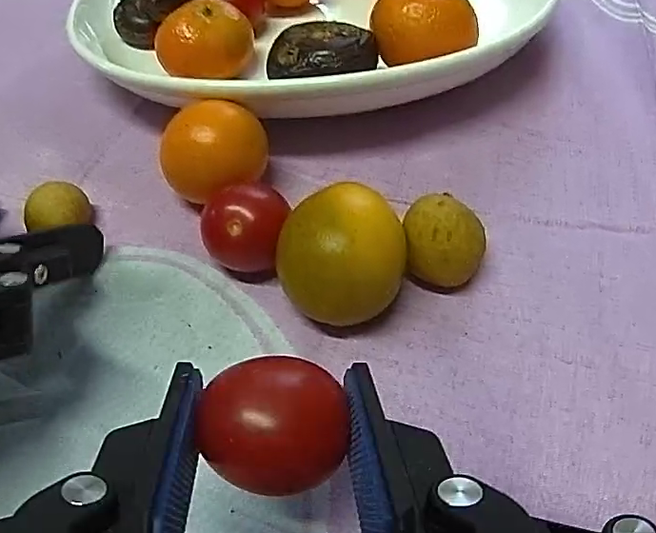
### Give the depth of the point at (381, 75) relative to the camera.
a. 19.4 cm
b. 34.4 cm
a

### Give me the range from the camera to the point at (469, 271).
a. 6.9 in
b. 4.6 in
a

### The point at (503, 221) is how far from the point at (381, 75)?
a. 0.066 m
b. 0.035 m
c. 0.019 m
a

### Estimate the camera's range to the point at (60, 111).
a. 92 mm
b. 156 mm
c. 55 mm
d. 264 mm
d

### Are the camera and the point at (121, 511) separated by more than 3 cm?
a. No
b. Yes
b

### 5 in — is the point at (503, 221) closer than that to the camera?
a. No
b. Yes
a

